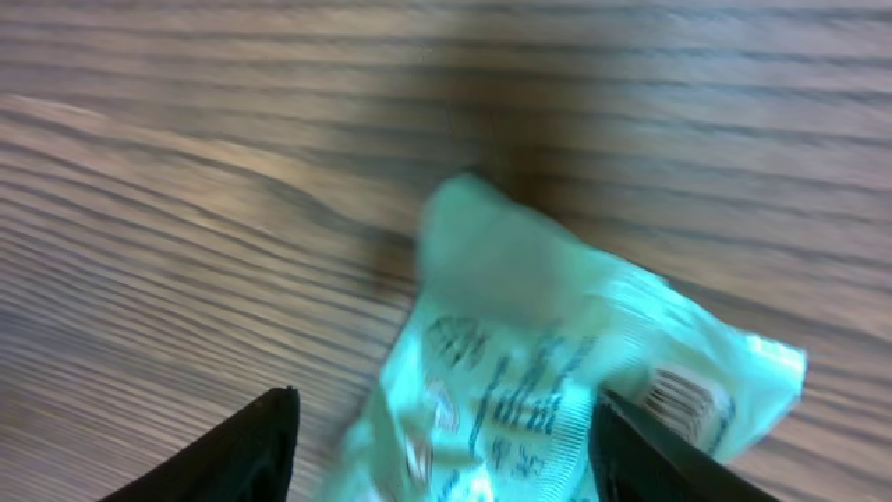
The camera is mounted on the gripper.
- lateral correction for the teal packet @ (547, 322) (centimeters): right 2.4
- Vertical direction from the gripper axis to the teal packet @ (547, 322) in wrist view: up
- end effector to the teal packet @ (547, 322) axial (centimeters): 1.4
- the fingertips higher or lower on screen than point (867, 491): higher
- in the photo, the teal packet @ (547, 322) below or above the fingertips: above
